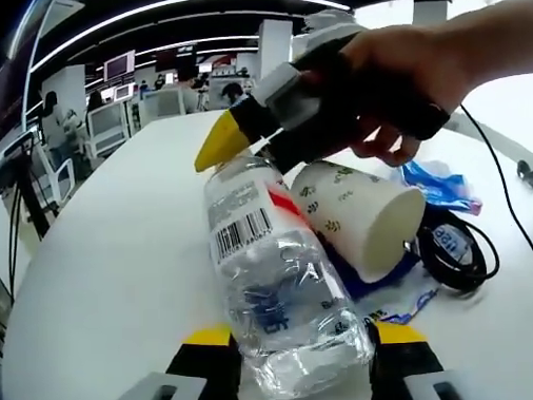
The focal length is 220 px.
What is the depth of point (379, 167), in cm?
35.3
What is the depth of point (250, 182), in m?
0.132
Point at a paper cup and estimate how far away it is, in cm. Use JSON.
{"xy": [366, 214], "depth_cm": 11.6}
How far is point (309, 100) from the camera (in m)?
0.133
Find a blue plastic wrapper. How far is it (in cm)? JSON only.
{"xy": [446, 190], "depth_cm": 23.0}
